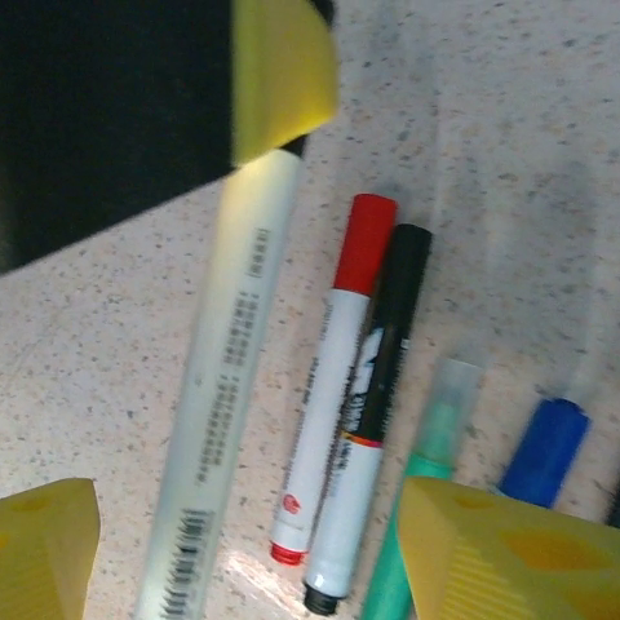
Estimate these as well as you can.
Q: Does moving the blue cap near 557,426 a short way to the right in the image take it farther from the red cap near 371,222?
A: yes
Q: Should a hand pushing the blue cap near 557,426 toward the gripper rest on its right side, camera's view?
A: yes
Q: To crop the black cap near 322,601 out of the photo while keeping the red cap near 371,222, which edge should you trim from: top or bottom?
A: bottom
